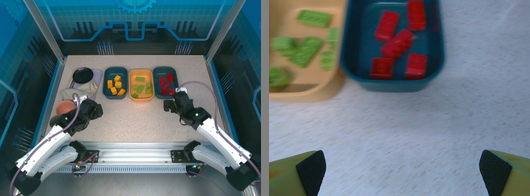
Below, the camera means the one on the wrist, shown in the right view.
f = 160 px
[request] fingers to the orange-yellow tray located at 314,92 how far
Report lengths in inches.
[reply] That's about 7.5 in.
